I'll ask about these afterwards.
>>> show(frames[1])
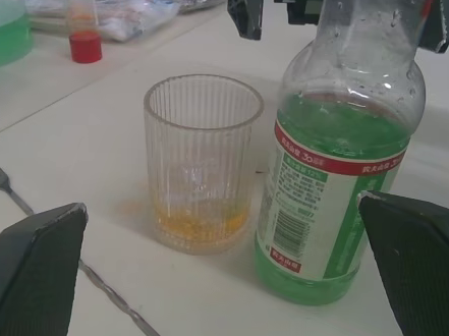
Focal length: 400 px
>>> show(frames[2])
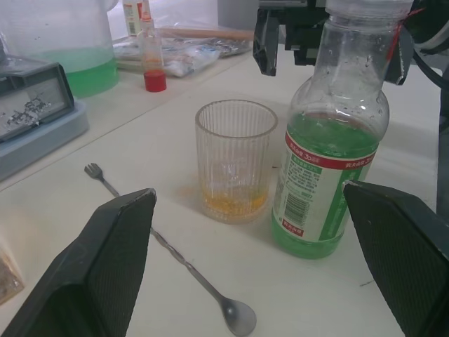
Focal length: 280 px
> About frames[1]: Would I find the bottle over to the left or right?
right
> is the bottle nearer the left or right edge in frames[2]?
right
